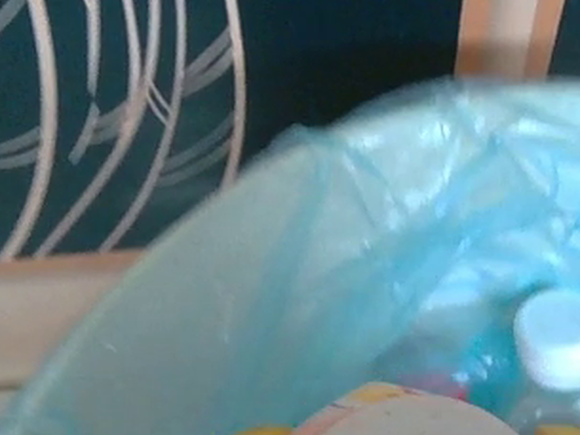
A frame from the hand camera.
Input: Is the surface at x=506, y=240 nearer the camera than the surface at x=160, y=331, or is it the reverse?
Output: The surface at x=160, y=331.
Input: Which is nearer to the camera, would you say: the surface at x=474, y=320 or the surface at x=174, y=249?
Output: The surface at x=174, y=249.
Input: Is the surface at x=552, y=194 in excess of 10 centimetres from the lens? Return a boolean.
Output: True
Input: What distance is the surface at x=107, y=105 from the camera at? Round it. Say it as you would aloud.
Output: Thirty-three centimetres.
